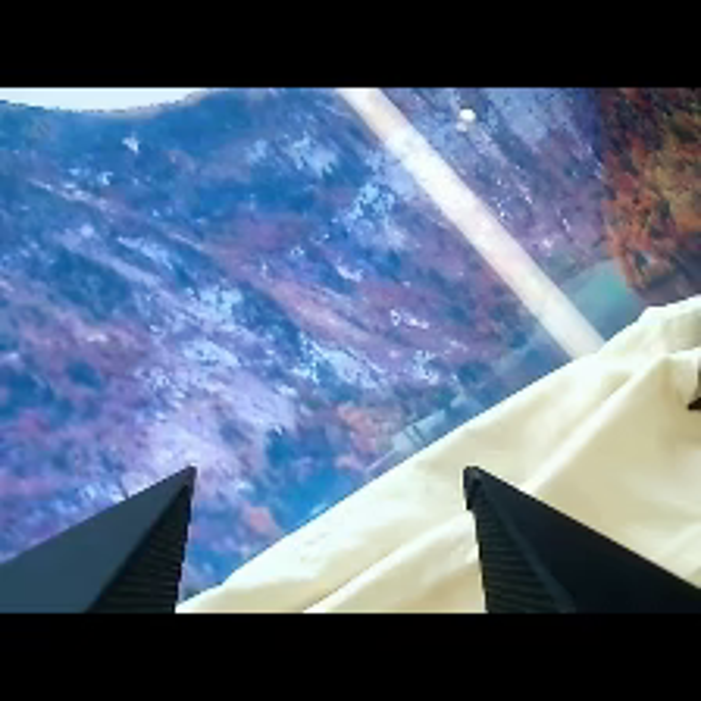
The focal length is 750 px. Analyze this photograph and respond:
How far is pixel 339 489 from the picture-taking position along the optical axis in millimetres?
456

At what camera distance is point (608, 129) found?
0.66m

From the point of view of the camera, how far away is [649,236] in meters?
0.61

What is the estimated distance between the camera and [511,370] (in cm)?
52.4

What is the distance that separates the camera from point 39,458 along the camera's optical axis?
1.396 ft

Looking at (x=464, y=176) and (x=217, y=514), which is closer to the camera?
(x=217, y=514)

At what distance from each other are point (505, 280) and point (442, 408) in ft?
0.41

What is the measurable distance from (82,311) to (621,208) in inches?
17.01

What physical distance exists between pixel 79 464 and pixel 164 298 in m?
0.12

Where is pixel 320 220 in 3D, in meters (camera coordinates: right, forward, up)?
(-0.006, 0.548, 0.105)

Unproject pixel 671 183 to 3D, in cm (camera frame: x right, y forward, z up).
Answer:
(29.2, 64.4, 15.6)

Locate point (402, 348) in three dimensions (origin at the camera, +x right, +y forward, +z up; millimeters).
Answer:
(49, 513, 11)

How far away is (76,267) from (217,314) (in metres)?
0.10

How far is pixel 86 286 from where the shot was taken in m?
0.48

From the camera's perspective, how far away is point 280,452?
1.505ft

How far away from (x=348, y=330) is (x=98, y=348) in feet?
0.53

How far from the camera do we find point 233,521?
1.421ft

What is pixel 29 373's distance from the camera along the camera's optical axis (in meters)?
0.45
